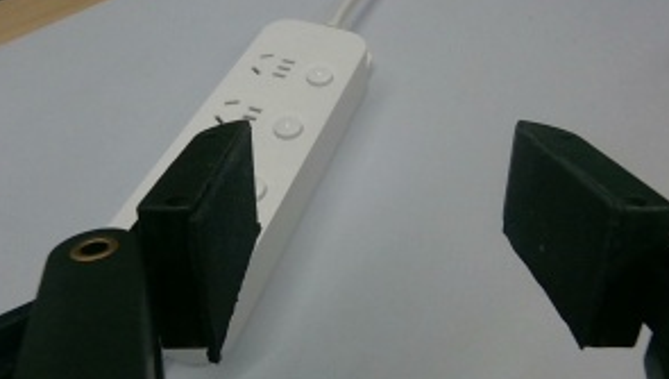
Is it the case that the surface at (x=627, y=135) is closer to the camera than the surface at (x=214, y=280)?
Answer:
Nope.
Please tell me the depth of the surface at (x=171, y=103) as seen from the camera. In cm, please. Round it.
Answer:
31 centimetres, roughly.
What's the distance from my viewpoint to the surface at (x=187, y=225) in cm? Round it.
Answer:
Around 8 centimetres.
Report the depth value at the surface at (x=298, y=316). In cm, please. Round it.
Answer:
Roughly 23 centimetres.
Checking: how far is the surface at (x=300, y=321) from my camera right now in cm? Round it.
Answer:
I'd say 22 centimetres.
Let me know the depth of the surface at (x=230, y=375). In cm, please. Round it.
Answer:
21 centimetres, roughly.
